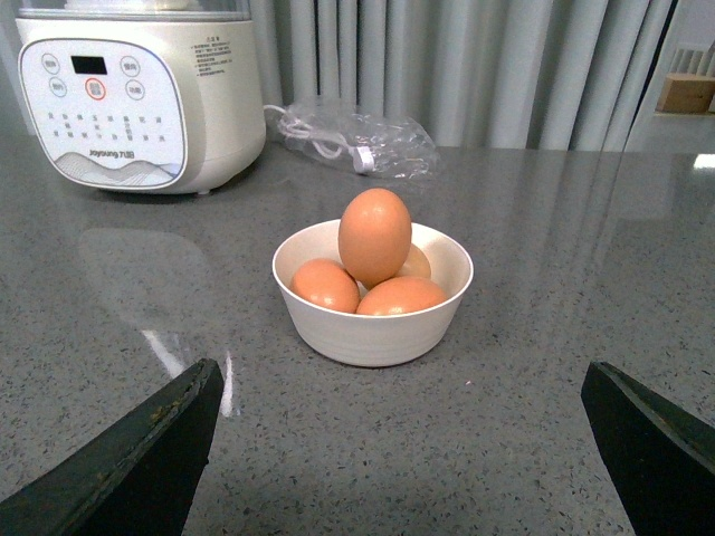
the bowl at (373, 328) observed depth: 22.6 cm
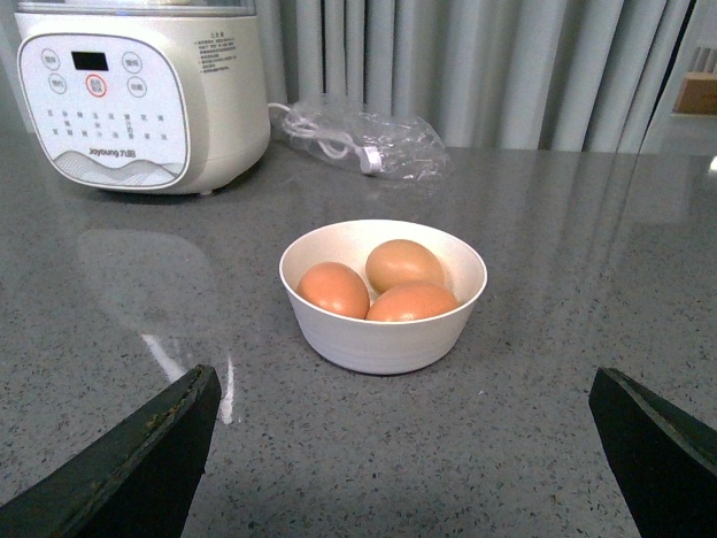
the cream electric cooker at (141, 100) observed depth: 39.5 cm
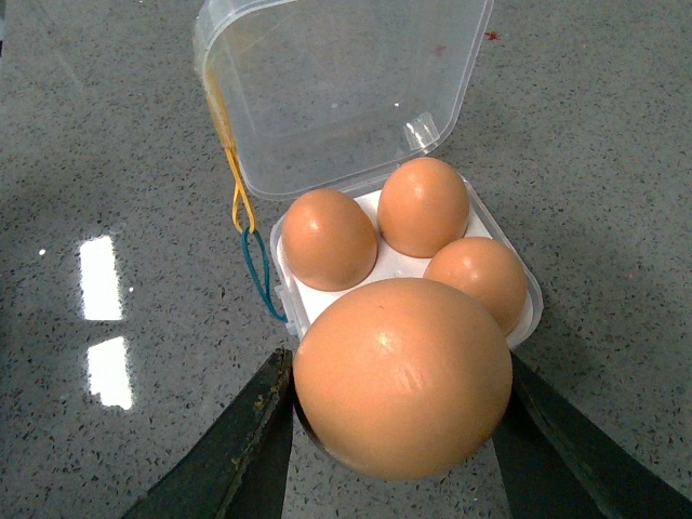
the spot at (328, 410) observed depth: 7.8 cm
